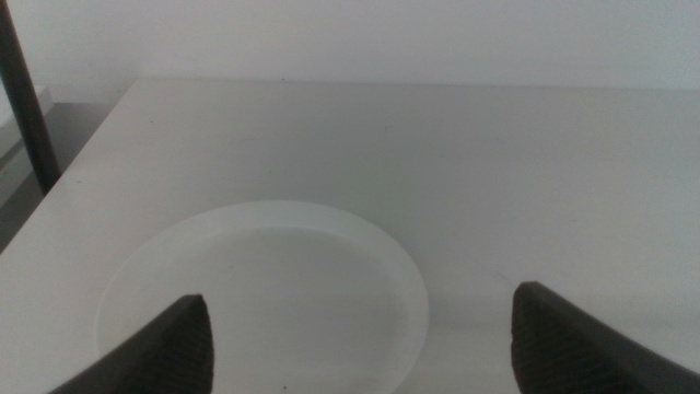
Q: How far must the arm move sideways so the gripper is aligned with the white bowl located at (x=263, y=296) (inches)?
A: Lining my fingers up with the white bowl located at (x=263, y=296) takes a sideways move of 2.4 inches to the left.
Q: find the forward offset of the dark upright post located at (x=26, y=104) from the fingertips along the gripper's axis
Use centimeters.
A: The remaining forward travel before the fingers are even with the dark upright post located at (x=26, y=104) is 28.4 centimeters.
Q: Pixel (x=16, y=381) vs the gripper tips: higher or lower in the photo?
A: Pixel (x=16, y=381) is lower in the photo.
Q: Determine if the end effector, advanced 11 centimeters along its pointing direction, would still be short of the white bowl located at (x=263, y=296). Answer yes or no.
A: yes
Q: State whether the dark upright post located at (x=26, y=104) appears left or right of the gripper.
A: The dark upright post located at (x=26, y=104) lies to the gripper's left.
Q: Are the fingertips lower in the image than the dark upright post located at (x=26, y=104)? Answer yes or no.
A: Yes.
